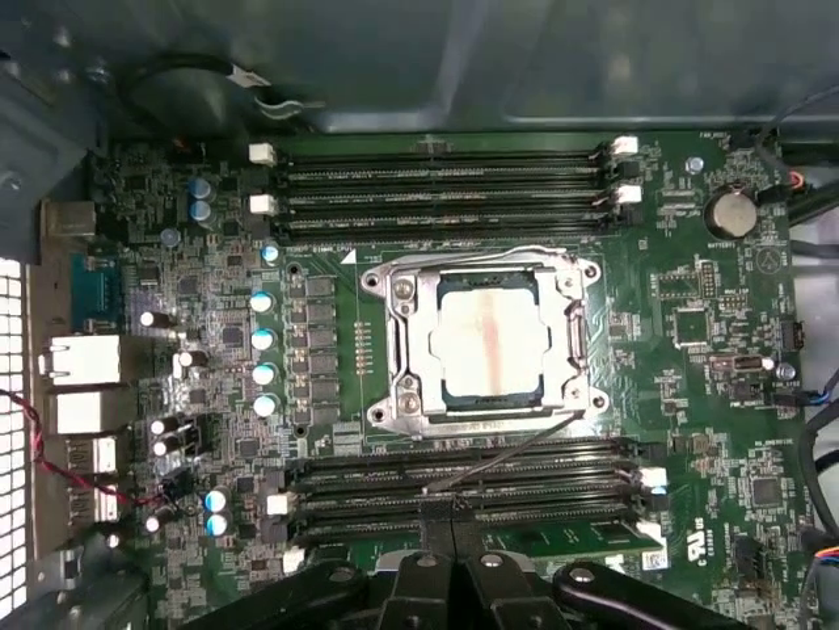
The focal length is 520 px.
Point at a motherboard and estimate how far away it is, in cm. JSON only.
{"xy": [383, 309], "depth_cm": 21.7}
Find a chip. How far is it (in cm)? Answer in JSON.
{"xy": [767, 492], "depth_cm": 22.7}
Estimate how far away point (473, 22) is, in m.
0.15
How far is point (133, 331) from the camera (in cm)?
20.9
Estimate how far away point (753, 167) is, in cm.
23.5
